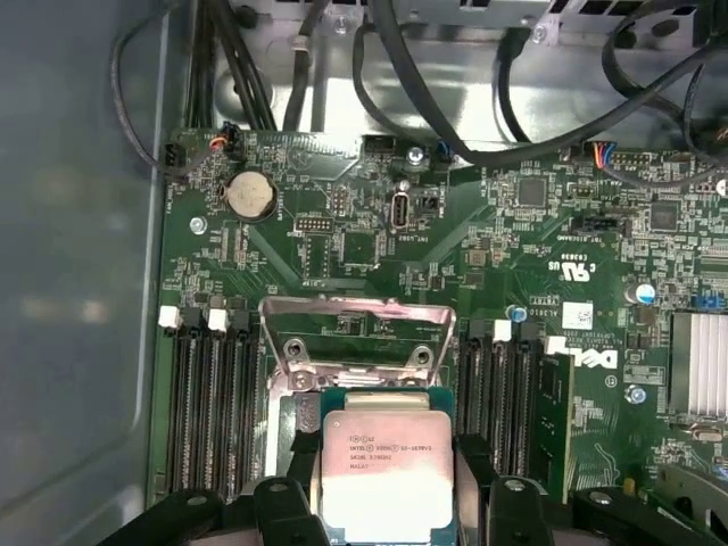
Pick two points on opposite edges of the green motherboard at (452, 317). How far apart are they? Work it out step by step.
True size: about 22.9 cm
Edge pixels: (178, 317), (719, 317)
Apparent size = 719 - 178 = 541 px
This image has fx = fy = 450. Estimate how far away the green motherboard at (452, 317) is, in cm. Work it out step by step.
Distance from the camera = focal length * true size / apparent size = 450 * 22.9 / 541 = 19.0 cm
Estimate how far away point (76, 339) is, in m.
0.15
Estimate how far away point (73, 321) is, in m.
0.15
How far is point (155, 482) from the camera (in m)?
0.20
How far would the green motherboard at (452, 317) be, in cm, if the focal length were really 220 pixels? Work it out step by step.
Distance from the camera = focal length * true size / apparent size = 220 * 22.9 / 541 = 9.3 cm
